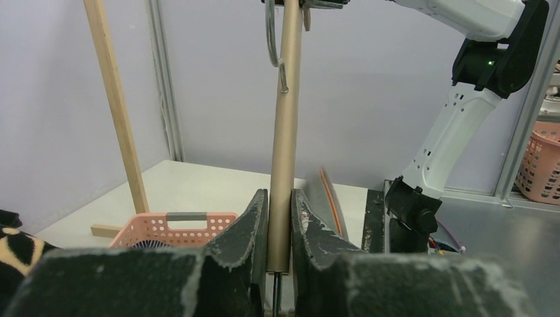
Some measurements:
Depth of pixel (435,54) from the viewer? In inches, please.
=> around 27.7 in
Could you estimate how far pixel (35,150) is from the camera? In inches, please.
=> around 24.7 in
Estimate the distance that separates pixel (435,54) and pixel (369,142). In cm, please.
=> around 28.0 cm
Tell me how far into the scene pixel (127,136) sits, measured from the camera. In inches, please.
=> around 20.1 in
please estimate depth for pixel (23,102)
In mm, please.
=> around 597 mm
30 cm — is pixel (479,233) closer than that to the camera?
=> no
